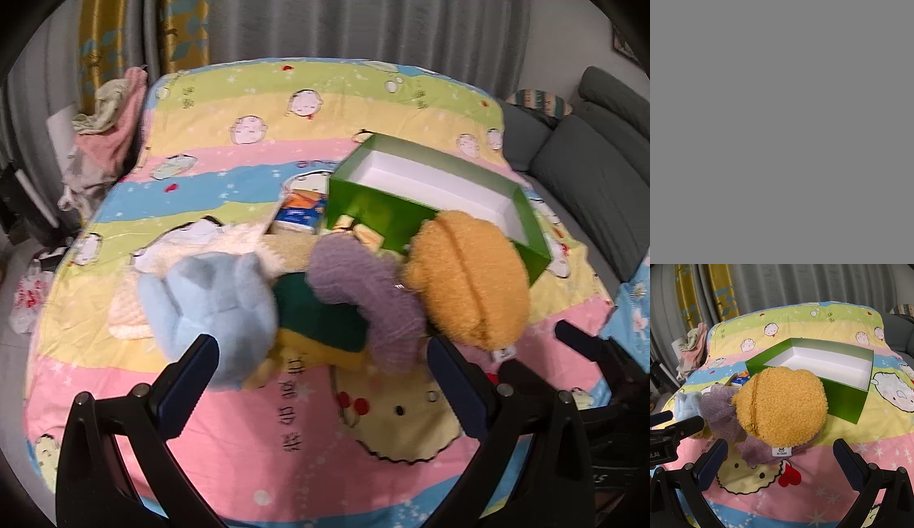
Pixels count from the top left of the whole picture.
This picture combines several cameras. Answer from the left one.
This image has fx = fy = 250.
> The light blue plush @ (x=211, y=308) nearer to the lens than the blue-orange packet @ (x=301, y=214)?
Yes
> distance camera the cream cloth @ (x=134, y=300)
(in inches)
7
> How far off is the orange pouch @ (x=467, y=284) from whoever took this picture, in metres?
0.15
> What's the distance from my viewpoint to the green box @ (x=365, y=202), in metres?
0.25
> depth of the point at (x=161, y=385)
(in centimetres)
6
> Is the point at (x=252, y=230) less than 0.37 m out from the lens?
Yes
